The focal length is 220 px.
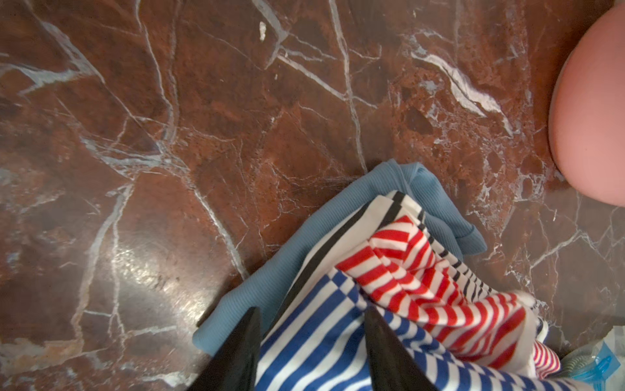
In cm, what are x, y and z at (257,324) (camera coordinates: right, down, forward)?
(-2.2, 5.0, 9.0)

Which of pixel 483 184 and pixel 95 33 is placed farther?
pixel 483 184

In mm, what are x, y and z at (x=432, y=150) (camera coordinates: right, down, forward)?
(96, -33, 174)

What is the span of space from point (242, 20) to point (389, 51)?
0.316 ft

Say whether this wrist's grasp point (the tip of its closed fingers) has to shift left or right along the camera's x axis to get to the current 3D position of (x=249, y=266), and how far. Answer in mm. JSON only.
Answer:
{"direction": "left", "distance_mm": 41}

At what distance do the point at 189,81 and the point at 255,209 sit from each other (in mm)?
77

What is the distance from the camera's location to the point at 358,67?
0.478 ft

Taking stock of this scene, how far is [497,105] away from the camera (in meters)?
0.186

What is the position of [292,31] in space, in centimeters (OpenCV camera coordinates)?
(-1.1, -9.1, 13.1)

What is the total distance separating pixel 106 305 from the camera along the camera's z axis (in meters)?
0.125

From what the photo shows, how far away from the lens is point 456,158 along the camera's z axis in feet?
0.596

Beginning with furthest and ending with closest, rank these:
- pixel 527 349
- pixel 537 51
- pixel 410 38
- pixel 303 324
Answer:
pixel 537 51, pixel 410 38, pixel 527 349, pixel 303 324

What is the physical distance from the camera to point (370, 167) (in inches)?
6.30

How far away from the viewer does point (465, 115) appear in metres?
0.178

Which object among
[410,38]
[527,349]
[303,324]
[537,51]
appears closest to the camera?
[303,324]

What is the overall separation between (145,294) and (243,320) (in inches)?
3.37

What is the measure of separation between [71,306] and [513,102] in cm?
34.3

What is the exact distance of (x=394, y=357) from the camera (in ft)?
0.219

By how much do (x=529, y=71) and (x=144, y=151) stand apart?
300mm

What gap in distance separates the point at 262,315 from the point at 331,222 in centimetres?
6.7

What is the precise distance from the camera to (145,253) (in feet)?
0.415

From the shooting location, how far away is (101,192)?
0.381 ft

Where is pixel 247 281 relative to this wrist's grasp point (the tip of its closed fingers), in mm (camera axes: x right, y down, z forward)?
(-39, -1, 38)

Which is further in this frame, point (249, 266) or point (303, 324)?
point (249, 266)

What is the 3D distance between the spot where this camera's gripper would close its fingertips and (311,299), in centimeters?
0.7

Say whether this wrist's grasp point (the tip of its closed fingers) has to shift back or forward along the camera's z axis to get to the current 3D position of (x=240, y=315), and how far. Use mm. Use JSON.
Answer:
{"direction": "forward", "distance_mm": 36}
